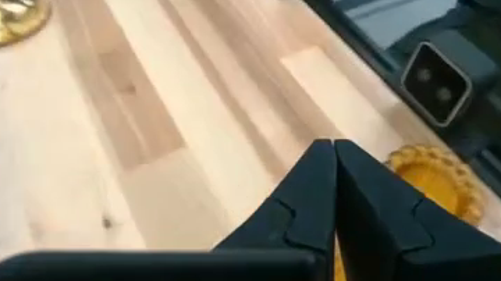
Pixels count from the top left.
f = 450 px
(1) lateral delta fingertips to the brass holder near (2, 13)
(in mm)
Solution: Maybe 229 millimetres left.
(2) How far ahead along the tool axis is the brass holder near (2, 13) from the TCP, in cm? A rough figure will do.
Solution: 23 centimetres forward.
